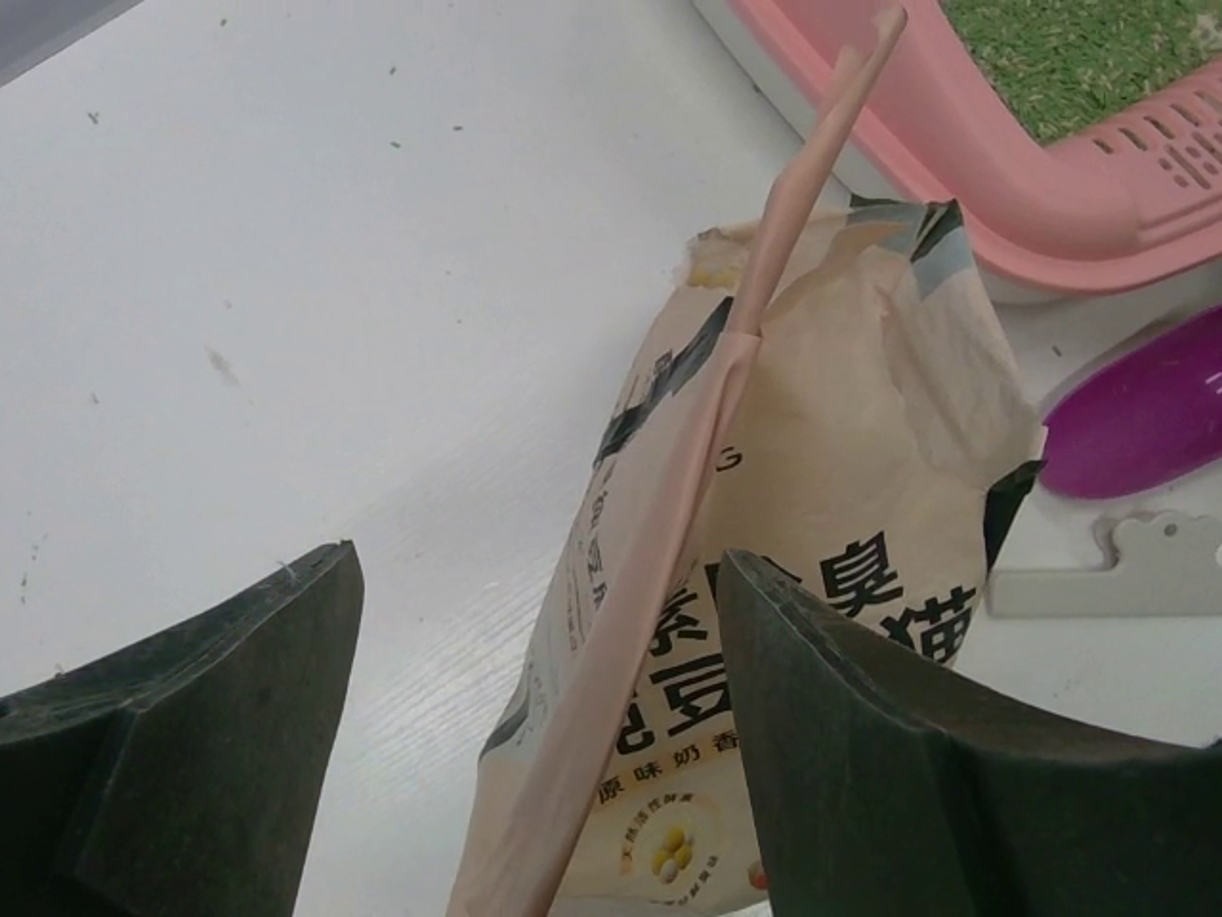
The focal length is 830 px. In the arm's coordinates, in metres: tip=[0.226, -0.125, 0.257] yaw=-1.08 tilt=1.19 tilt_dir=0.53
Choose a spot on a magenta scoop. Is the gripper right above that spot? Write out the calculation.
Magenta scoop: pixel (1215, 383)
Spot straight below the gripper: (623, 659)
Error right in the image ≈ 0.259 m
Error up in the image ≈ 0.111 m
Image right, in the arm's axes = (cos(yaw), sin(yaw)) = (cos(-1.08), sin(-1.08)) = (0.471, -0.882)
Image up, in the arm's axes = (-sin(yaw), cos(yaw)) = (0.882, 0.471)
Move = error right × image right + error up × image up = 0.259 × (0.471, -0.882) + 0.111 × (0.882, 0.471) = (0.220, -0.176) m
New position = tip + move = (0.226, -0.125) + (0.220, -0.176) = (0.446, -0.301) m
Distance to move = √(0.220² + (-0.176)²) = 0.282 m
Lined up (within 0.02 m)? 0.282 ≥ 0.02, so no
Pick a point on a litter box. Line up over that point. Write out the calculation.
Litter box: pixel (1110, 209)
Spot straight below the gripper: (623, 659)
Error right in the image ≈ 0.198 m
Error up in the image ≈ 0.162 m
Image right, in the arm's axes = (cos(yaw), sin(yaw)) = (cos(-1.08), sin(-1.08)) = (0.471, -0.882)
Image up, in the arm's axes = (-sin(yaw), cos(yaw)) = (0.882, 0.471)
Move = error right × image right + error up × image up = 0.198 × (0.471, -0.882) + 0.162 × (0.882, 0.471) = (0.236, -0.098) m
New position = tip + move = (0.226, -0.125) + (0.236, -0.098) = (0.462, -0.223) m
Distance to move = √(0.236² + (-0.098)²) = 0.256 m
Lined up already (within 0.02 m)? 0.256 ≥ 0.02, so no
